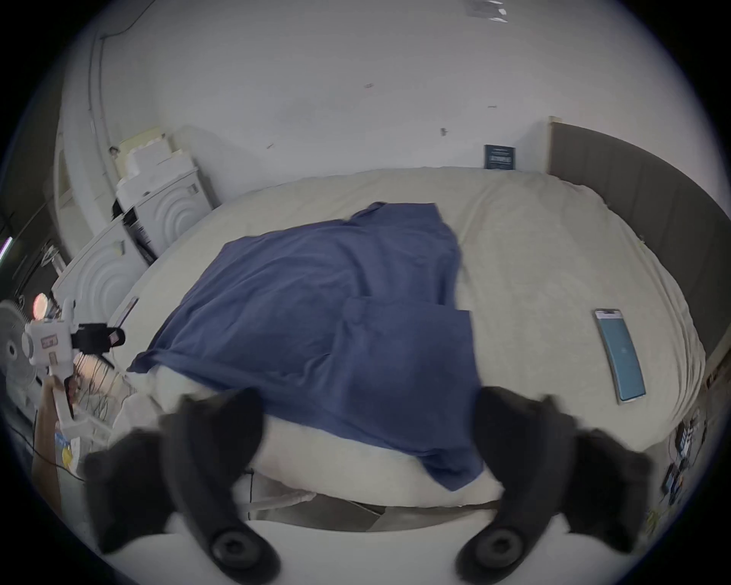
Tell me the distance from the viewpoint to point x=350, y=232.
Estimated at 45.2 cm.
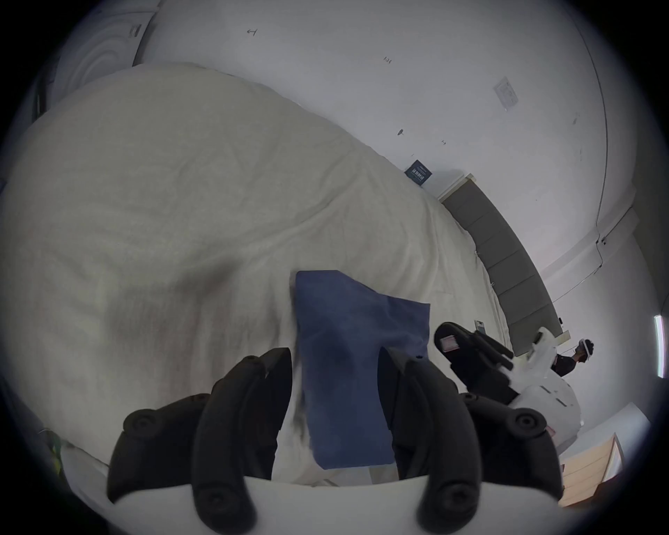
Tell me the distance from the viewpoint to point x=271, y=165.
Estimated at 30.6 cm.
